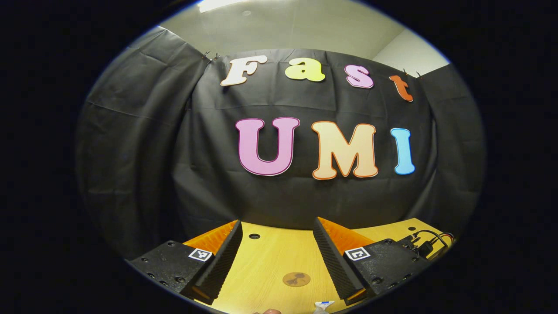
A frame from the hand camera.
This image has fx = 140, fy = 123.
Tell me the distance from the viewpoint to point [211, 66]. Round it. Answer: It's 86 cm away.
What's the range from the camera to point [244, 224]? Round it. Answer: Approximately 69 cm.
Which of point [285, 173] and point [246, 70] is the camera farther from? Answer: Point [246, 70] is farther.
Guess how far point [277, 76] is from the lens. Round it. Answer: It's about 75 cm away.
What's the camera depth reading for point [238, 78]? Round it. Answer: Roughly 80 cm.
what is distance between point [277, 76] and point [244, 224]
Round it. Answer: Looks like 104 cm.
Measure point [211, 66] to point [199, 246], straight line. Round it. Answer: Estimated: 139 cm.
What distance is point [199, 246] from the camera at? Round it. Answer: Somewhere near 7 cm.
